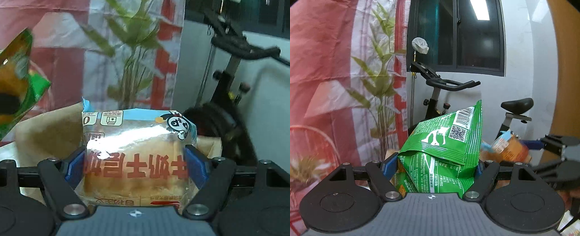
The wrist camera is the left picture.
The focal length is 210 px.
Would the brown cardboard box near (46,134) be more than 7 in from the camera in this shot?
Yes.
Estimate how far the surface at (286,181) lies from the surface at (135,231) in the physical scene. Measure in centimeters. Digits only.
6.3
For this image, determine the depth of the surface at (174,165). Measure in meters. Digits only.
0.113
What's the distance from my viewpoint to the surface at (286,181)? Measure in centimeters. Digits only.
6.9
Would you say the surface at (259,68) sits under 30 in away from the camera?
No.
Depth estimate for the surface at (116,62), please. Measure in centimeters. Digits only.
72.6
